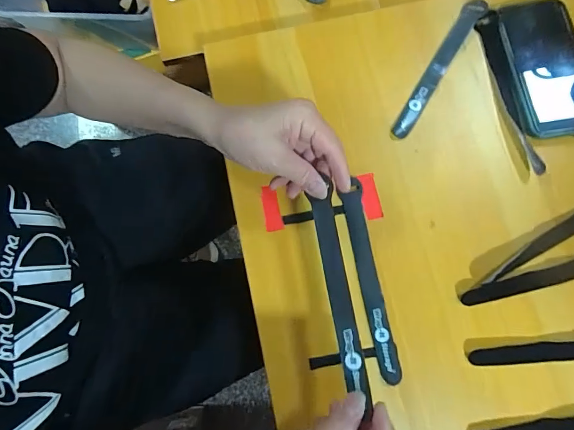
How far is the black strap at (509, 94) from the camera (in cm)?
39.3
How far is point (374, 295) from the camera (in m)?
0.35
